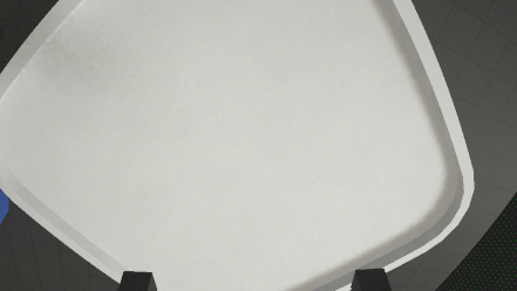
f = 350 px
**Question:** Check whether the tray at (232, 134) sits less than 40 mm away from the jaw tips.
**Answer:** no

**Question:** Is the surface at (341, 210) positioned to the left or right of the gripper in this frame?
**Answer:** right

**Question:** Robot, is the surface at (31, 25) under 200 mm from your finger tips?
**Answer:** yes

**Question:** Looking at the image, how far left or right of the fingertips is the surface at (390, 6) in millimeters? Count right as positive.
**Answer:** +58

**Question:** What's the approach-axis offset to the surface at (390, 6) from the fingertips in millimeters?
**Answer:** 67

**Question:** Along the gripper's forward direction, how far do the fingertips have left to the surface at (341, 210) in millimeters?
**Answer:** 72

